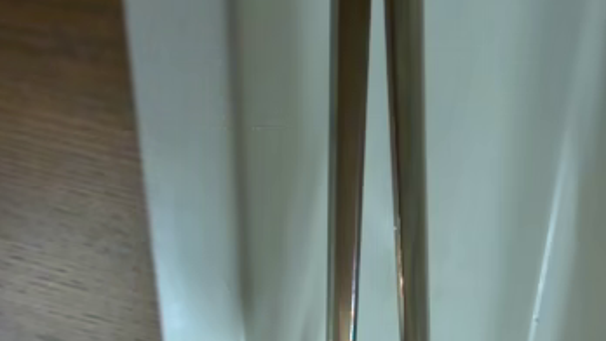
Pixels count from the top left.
The distance from the camera to the spot at pixel (51, 94) comes out to 16.4 cm.
The distance from the camera to the spot at pixel (354, 58) comes out to 13.7 cm.
The distance from the camera to the spot at pixel (605, 277) comes out to 13.4 cm.
